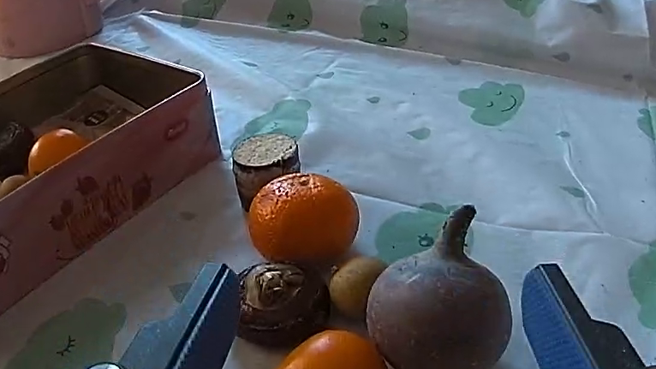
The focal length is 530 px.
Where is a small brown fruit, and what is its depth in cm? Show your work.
Location: (357, 280)
Edges: (339, 315), (365, 256)
Size in the image = √((365 − 339)² + (315 − 256)²) = 64 px
Real size ≈ 2.4 cm
Distance = focal length × real size ÷ size in the image = 530 × 2.4 ÷ 64 = 19.9 cm
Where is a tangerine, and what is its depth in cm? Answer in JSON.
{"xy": [304, 217], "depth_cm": 20.8}
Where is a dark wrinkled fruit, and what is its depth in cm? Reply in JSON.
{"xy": [281, 301], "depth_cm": 18.1}
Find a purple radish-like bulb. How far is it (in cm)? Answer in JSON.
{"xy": [441, 311], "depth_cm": 15.2}
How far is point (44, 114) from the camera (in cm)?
33.3
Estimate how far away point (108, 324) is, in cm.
18.8
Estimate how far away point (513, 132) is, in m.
0.322
